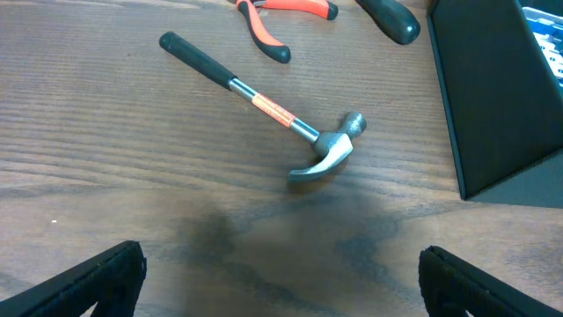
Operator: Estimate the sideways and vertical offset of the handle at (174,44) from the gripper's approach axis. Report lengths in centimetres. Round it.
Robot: The sideways and vertical offset from the gripper's axis to the handle at (174,44) is 9 centimetres to the left and 5 centimetres up.
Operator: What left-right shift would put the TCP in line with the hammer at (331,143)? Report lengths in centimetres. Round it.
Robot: The sideways correction needed to align the end effector with the hammer at (331,143) is 3 centimetres to the right.
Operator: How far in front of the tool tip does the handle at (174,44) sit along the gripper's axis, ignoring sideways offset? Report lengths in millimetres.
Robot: Along the tool axis, the handle at (174,44) sits beyond the tool tip by 180 millimetres.
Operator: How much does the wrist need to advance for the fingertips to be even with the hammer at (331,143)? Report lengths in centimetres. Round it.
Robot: Projected onto the approach axis, the distance from the fingertips to the hammer at (331,143) comes to 10 centimetres.
